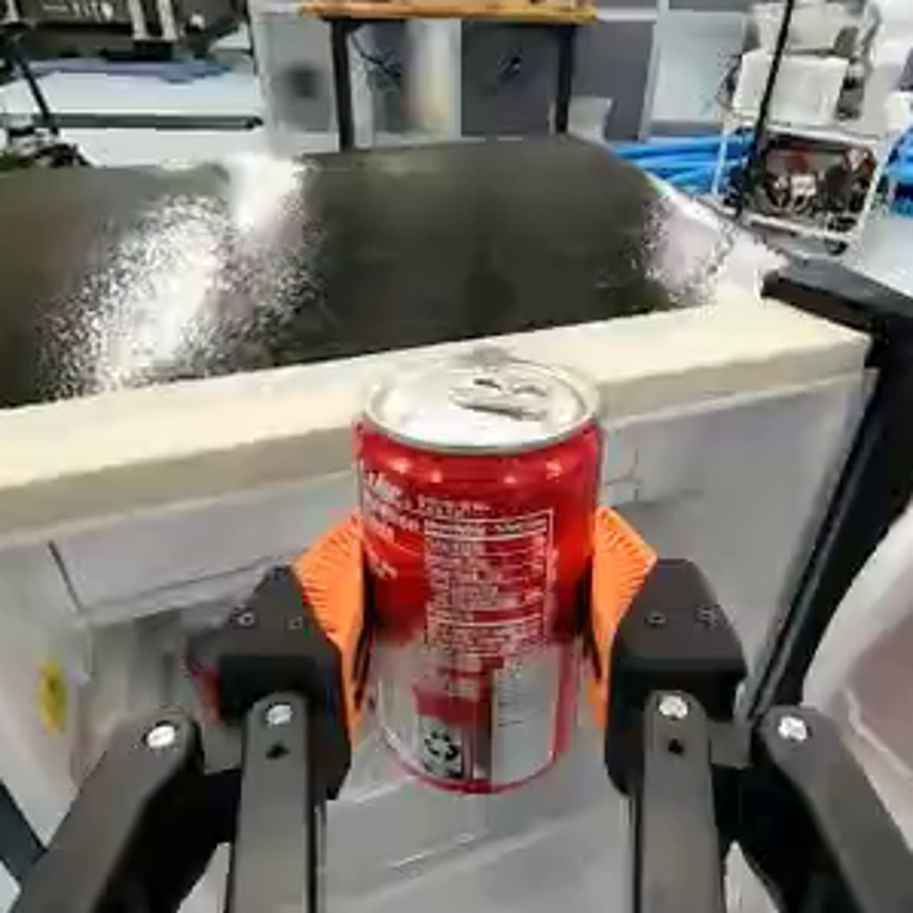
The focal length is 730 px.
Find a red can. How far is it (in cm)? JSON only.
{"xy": [480, 447], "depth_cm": 14.4}
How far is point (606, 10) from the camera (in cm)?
298.6
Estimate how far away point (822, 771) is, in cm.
11.5
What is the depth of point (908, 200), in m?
3.090
